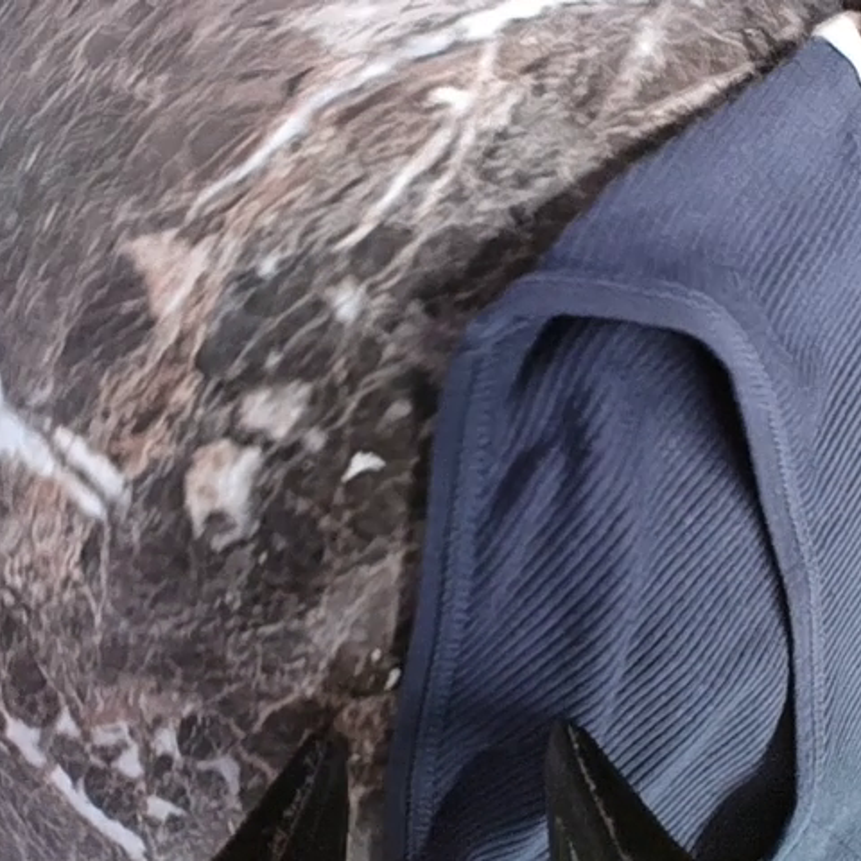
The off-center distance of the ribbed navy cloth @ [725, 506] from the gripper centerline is 4.6 cm to the right.
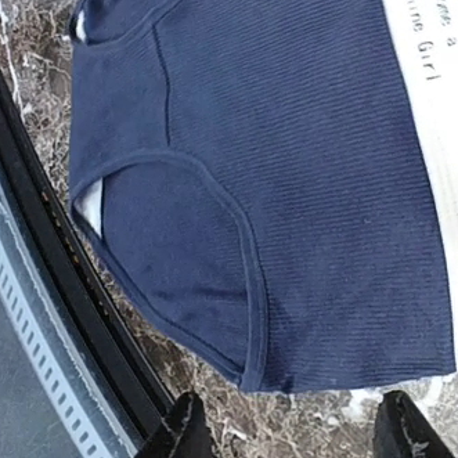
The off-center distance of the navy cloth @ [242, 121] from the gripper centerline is 2.2 cm to the left.
